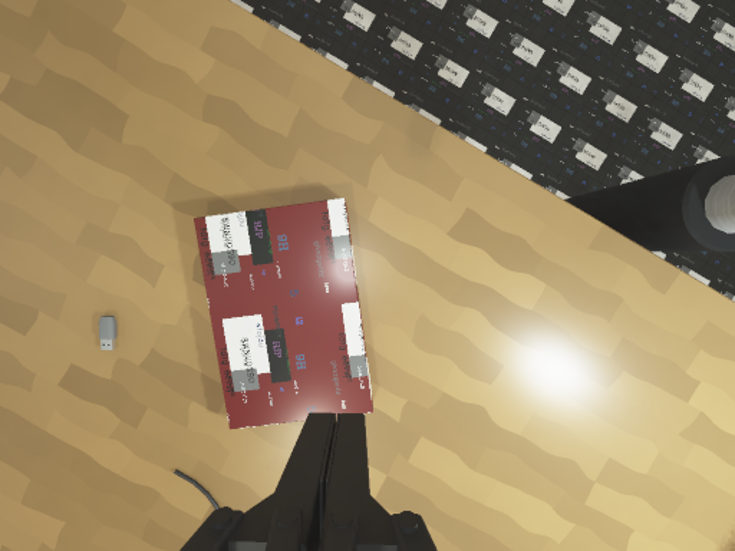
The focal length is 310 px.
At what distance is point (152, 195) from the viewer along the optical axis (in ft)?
1.048

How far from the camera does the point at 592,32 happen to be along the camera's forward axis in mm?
1046

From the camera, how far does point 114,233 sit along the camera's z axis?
323mm

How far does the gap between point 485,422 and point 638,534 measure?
209 millimetres

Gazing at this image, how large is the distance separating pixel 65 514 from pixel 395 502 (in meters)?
0.365

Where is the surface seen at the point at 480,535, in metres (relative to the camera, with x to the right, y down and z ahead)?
(0.123, 0.284, 0.343)

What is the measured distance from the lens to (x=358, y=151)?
1.028ft

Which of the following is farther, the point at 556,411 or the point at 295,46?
the point at 556,411

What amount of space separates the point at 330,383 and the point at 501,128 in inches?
43.16

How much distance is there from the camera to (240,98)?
311 millimetres

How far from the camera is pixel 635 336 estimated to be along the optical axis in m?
0.324

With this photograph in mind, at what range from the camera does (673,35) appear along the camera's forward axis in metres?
1.043

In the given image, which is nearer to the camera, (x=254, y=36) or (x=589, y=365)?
(x=254, y=36)

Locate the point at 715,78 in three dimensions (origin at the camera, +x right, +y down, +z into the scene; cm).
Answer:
(116.5, -66.0, 105.2)

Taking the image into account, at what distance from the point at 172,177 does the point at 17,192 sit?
0.161 m

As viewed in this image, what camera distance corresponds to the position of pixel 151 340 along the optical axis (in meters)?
0.331

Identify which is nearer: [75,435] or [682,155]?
[75,435]
